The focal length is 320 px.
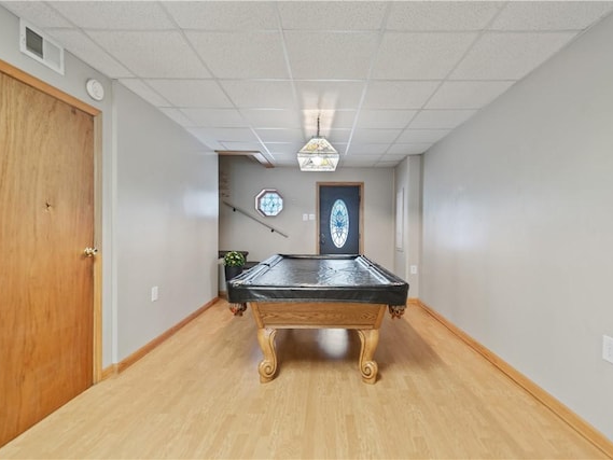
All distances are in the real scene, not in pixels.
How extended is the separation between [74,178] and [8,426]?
4.70 ft

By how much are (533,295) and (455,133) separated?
2.05 metres

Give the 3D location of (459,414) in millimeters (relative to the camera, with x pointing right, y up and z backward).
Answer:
(923, -1109, -1911)

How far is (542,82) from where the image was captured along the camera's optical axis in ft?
6.76

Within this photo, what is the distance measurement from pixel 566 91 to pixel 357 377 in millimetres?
2315

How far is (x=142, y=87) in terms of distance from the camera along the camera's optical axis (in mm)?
2616

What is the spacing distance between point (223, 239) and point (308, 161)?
11.2 feet

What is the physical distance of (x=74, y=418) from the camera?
196 cm

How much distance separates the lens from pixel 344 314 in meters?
2.29

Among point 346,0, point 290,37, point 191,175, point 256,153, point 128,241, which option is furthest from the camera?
point 256,153

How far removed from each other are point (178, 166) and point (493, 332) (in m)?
3.46

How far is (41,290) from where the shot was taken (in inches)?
76.2

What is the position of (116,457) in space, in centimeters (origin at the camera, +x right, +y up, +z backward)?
(-93, -111, -162)

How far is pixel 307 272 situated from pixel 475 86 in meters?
2.06

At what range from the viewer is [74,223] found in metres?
2.18

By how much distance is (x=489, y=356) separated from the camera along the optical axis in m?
2.67

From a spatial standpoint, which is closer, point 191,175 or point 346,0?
point 346,0

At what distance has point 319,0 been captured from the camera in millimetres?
1537

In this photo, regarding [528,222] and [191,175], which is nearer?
[528,222]

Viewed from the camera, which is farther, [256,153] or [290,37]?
[256,153]

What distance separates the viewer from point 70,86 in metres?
2.13

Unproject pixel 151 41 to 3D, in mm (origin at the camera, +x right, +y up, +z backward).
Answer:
(-912, 1112, -1939)

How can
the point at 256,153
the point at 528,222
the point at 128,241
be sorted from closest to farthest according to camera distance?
the point at 528,222
the point at 128,241
the point at 256,153
